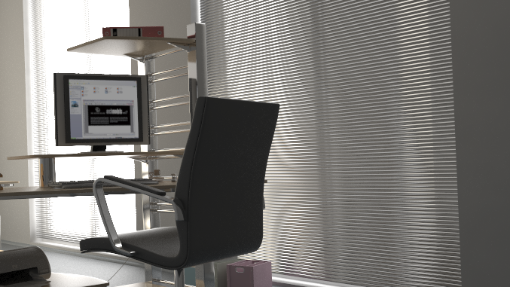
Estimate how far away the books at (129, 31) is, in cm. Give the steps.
Edges: (102, 32), (164, 31)
True span ≈ 33.4 cm
Span in pixels = √((164 − 102)² + (32 − 31)²) = 62 px
Focal length ≈ 670 px
Depth = focal length × true span / span in pixels = 670 × 33.4 / 62 = 360.9 cm
